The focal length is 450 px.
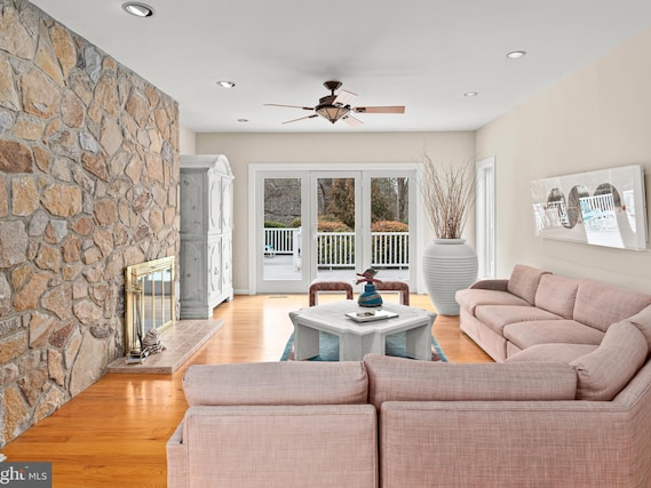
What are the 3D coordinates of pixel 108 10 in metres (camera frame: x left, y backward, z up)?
(1.38, -2.89, 1.48)

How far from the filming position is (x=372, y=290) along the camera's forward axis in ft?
13.0

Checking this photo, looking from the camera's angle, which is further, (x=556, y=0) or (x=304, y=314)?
(x=304, y=314)

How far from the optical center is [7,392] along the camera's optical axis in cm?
258

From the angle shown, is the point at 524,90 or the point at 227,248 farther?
the point at 227,248

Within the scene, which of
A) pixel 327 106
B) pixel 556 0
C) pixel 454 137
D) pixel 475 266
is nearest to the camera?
pixel 556 0

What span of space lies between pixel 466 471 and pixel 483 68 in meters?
3.48

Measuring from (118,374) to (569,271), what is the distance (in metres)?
4.02

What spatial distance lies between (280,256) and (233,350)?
2.99 m

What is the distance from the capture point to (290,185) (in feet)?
23.0

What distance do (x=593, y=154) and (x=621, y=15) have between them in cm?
116

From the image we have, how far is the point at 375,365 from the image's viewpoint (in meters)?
1.65

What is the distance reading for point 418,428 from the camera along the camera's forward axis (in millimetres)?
1495

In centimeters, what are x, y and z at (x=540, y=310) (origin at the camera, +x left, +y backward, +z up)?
(-186, -381, -57)

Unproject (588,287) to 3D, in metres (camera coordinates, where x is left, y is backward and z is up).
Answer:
(-2.03, -3.39, -0.33)

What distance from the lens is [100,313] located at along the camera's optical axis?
11.6 feet

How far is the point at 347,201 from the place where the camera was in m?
6.99

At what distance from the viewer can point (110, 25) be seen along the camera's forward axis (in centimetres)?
311

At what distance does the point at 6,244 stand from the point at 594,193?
13.3 ft

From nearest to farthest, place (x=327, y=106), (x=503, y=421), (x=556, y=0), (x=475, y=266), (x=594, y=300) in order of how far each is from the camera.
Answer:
1. (x=503, y=421)
2. (x=556, y=0)
3. (x=594, y=300)
4. (x=327, y=106)
5. (x=475, y=266)

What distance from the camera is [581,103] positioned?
383 centimetres

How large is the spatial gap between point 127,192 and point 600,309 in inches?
152

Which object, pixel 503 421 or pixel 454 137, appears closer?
pixel 503 421
